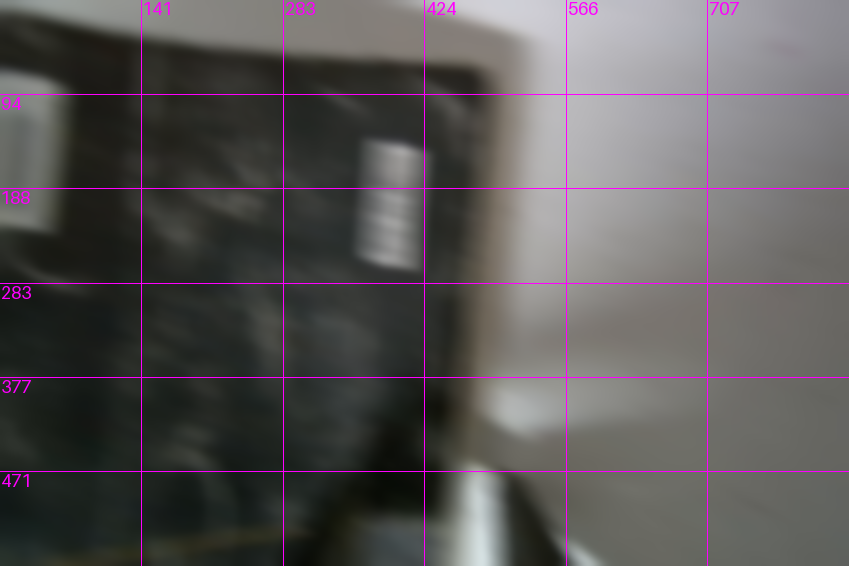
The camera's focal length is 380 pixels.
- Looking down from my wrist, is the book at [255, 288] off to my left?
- yes
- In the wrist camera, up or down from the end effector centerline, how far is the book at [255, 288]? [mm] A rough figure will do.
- 39 mm up
